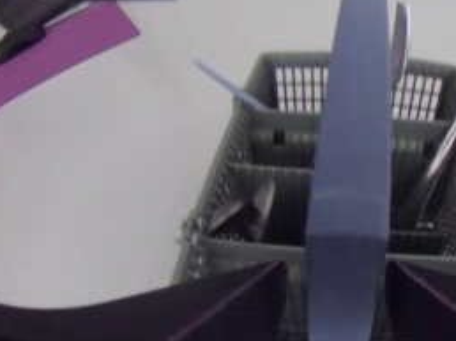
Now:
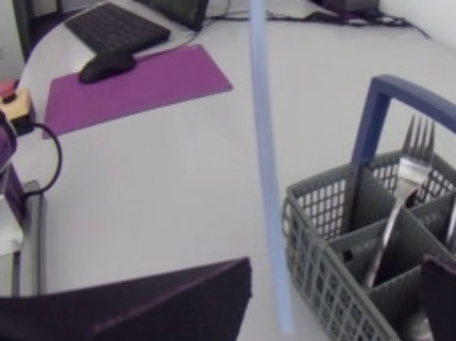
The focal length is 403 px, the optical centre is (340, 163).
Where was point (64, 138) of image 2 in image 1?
out of view
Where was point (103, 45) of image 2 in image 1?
[16, 21]
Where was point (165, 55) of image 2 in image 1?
[75, 17]
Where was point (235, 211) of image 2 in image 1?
[136, 165]
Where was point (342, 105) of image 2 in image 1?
[258, 29]
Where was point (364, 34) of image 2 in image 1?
out of view
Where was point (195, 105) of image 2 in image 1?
[101, 59]
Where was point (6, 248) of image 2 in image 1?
out of view
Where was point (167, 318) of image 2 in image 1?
on the gripper
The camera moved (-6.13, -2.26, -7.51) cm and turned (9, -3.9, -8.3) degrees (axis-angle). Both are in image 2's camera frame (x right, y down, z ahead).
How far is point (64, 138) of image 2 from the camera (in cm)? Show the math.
Same point in image 1: out of view, so can't triangulate
Depth by eye ≈ 52.9 cm
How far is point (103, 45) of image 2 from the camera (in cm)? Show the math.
Same point in image 1: (16, 21)
Lens distortion: too large to triangulate
Depth by eye ≈ 78.8 cm
